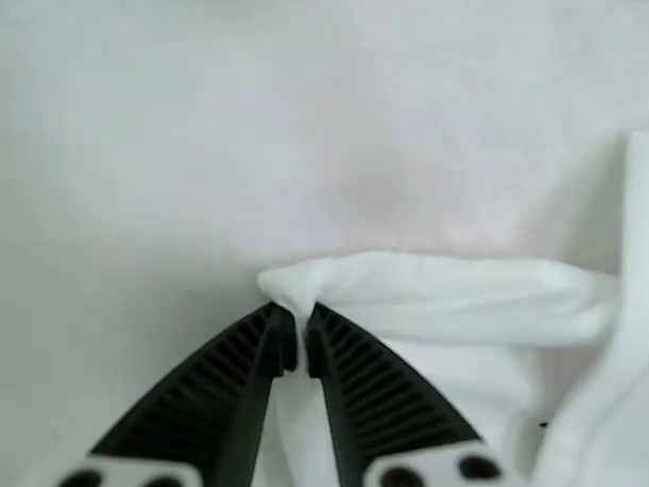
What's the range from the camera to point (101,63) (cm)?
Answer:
11.4 cm.
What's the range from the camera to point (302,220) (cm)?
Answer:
13.2 cm.
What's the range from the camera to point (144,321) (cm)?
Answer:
14.4 cm.
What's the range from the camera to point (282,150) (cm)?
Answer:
12.4 cm.
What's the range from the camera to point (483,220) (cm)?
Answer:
13.9 cm.
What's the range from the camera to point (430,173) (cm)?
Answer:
13.1 cm.
